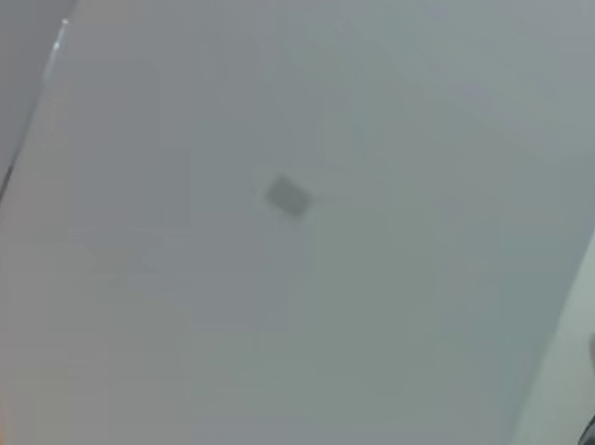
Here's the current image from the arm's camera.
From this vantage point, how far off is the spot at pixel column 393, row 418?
79.9 cm

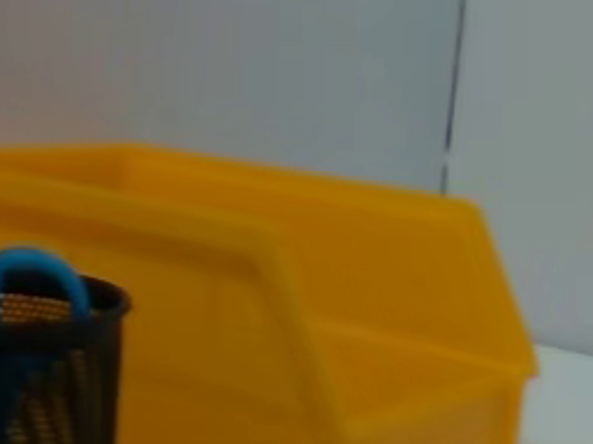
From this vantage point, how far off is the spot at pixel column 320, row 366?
44.2 cm

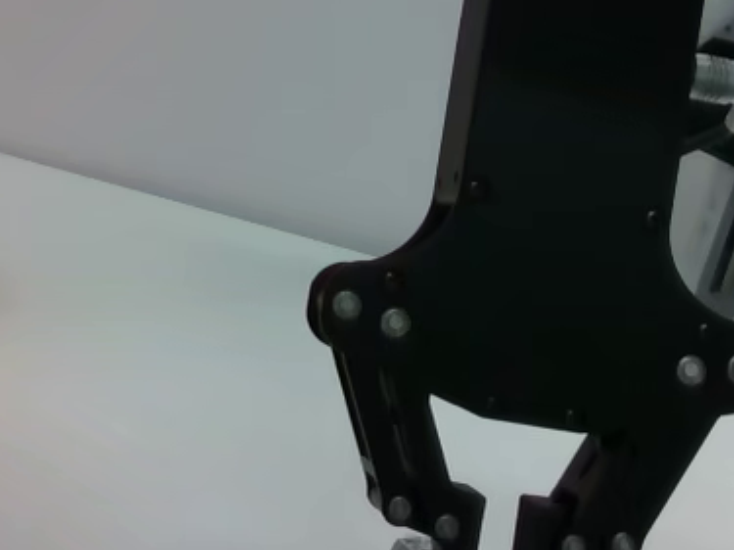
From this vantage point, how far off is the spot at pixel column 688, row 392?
22.9 cm

